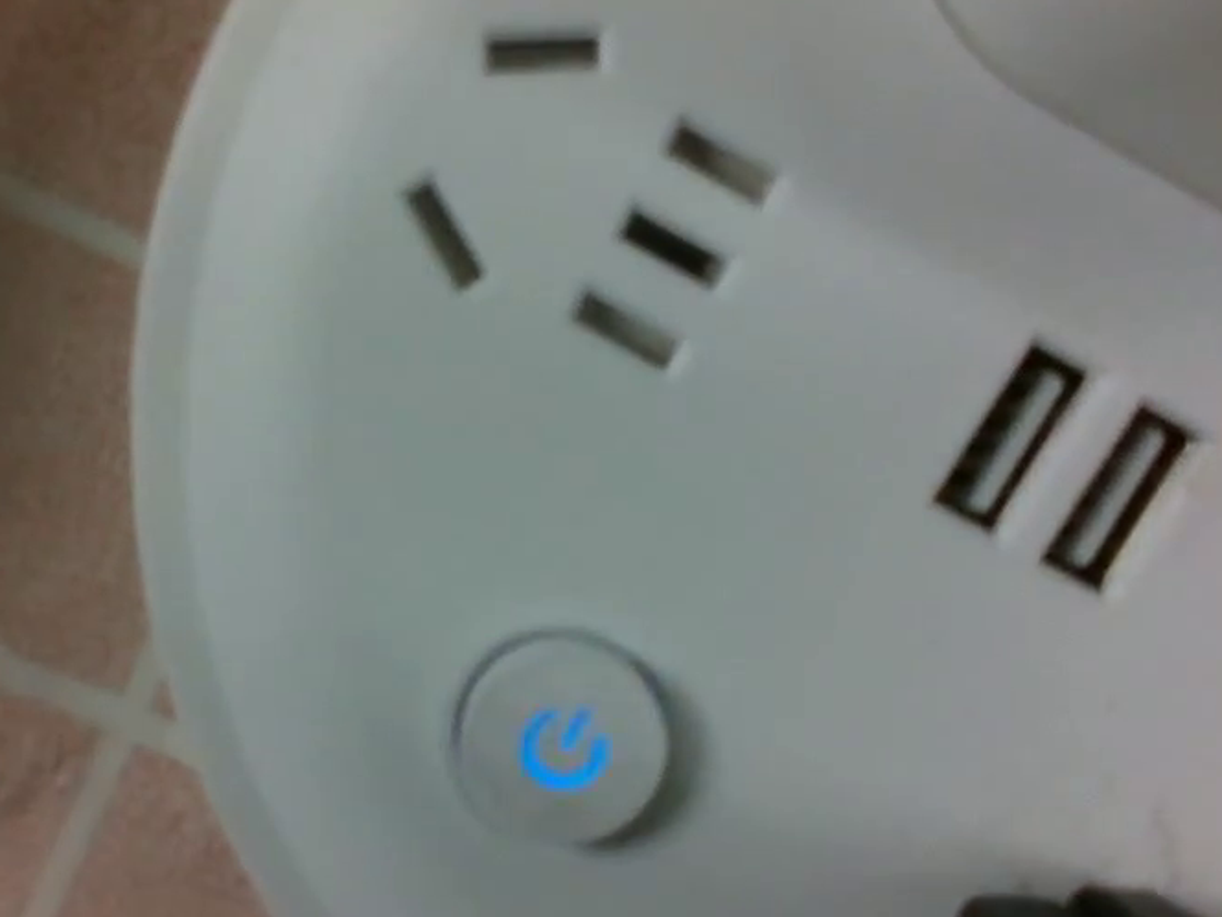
**Question:** is the round button at [564, 715] over 1.4 inches wide
**Answer:** No

